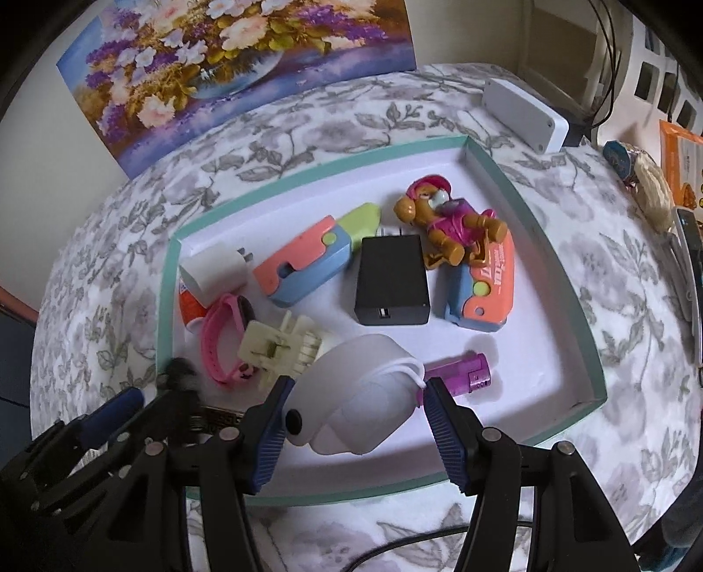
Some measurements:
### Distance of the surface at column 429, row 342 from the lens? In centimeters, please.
roughly 16.2 cm

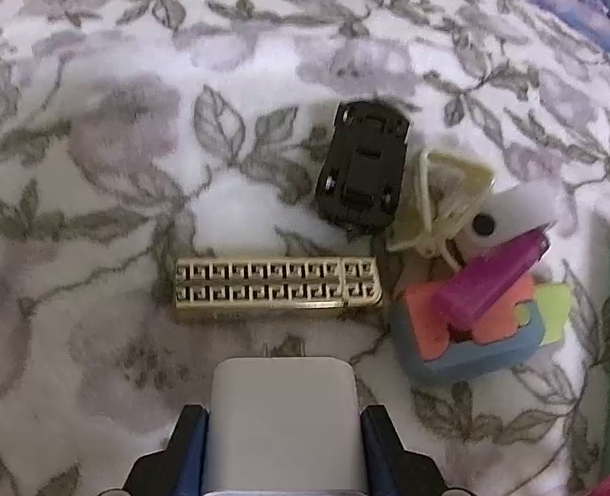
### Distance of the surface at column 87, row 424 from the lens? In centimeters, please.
roughly 14.2 cm

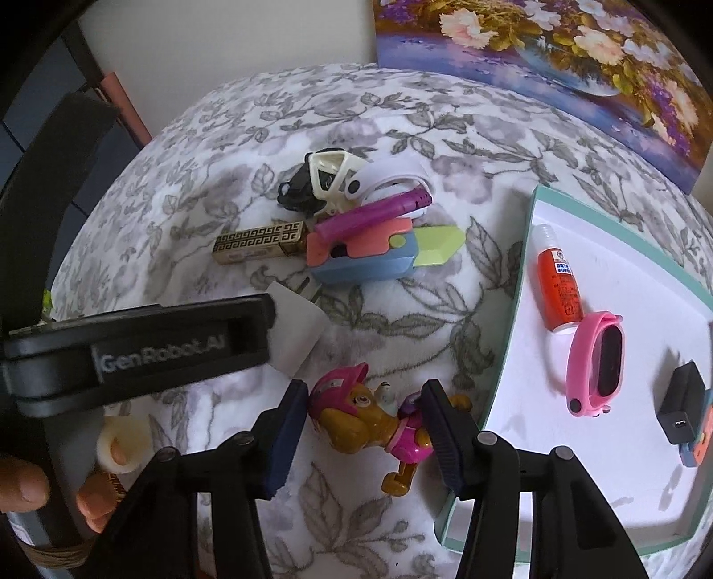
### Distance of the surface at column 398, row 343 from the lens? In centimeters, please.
roughly 15.9 cm

